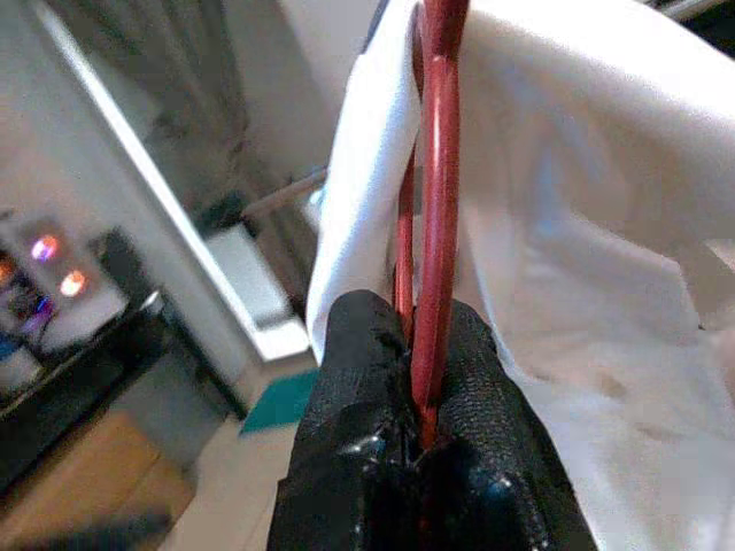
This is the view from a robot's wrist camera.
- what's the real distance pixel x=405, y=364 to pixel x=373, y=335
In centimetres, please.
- 0.7 cm.
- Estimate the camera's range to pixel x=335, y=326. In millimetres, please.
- 80 mm.
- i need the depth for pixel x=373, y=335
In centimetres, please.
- 7.2 cm.
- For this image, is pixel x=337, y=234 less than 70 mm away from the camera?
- Nope.
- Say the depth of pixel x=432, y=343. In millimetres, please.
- 63 mm.
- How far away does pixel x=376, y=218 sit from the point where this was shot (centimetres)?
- 10.0 cm.
